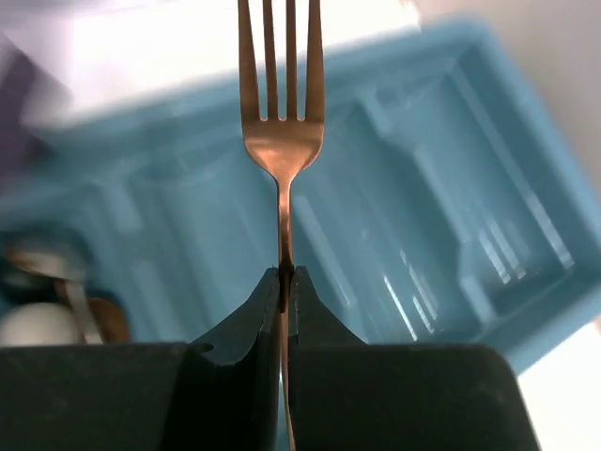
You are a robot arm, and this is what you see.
Distance of the copper fork at x=282, y=132 from the lens (centimeters)? Reply in plain English. It's about 13.1cm away.
which is nearer, the spot at pixel x=109, y=84 or the spot at pixel x=100, y=206
Reply in plain English. The spot at pixel x=100, y=206 is nearer the lens.
Work out how far the copper fork at x=282, y=132 is from the spot at pixel x=194, y=243. I need it in centimeters. Reply in plain English. Estimated: 21.5cm.
What's the z-distance of the spot at pixel x=194, y=243 from the camera (centimeters)? Reply in plain English. Somewhere near 32.2cm.
Let me know the depth of the spot at pixel x=128, y=66. I need it in centimeters. Reply in plain English. Maybe 35.8cm.
